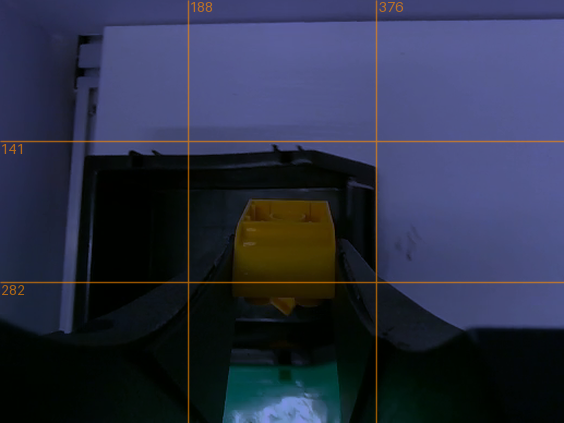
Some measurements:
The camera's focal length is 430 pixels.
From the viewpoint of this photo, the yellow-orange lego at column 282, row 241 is 13 cm away.
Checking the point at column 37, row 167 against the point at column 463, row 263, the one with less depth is the point at column 463, row 263.
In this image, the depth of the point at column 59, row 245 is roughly 37 cm.
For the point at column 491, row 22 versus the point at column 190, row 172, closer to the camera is the point at column 190, row 172.
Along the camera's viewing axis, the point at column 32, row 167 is 35 cm out.
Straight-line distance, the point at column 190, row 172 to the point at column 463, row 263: 20 cm.
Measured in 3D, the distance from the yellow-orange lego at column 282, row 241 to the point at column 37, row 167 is 30 cm.
